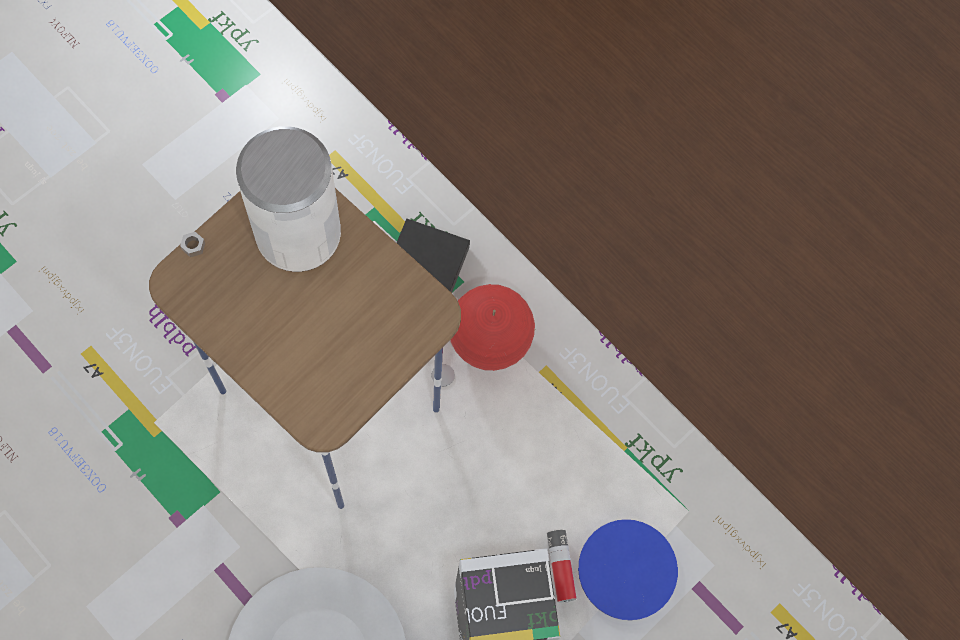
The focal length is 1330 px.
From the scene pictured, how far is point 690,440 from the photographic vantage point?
1297 mm

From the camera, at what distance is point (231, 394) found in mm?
1291

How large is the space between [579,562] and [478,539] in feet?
0.320

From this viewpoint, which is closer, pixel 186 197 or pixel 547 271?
pixel 186 197

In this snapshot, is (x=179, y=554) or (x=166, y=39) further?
(x=166, y=39)

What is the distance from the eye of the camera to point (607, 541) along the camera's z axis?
1256mm

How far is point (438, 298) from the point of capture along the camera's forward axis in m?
1.020

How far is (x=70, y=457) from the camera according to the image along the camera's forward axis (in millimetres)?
1265

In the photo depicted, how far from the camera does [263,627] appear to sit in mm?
1212

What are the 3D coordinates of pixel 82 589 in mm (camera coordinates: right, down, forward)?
(-368, 249, 1226)

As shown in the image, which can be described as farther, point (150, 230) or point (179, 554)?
point (150, 230)

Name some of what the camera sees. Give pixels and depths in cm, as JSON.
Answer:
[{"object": "coaster", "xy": [628, 569], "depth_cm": 124.8}, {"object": "can", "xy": [290, 197], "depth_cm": 90.9}]

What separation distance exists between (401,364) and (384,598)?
12.27 inches

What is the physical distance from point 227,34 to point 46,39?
0.191 metres

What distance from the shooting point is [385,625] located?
3.980ft

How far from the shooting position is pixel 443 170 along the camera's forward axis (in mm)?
2201

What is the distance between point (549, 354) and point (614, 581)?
231 millimetres

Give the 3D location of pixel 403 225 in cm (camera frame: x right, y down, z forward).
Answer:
(-7.7, -9.5, 133.4)
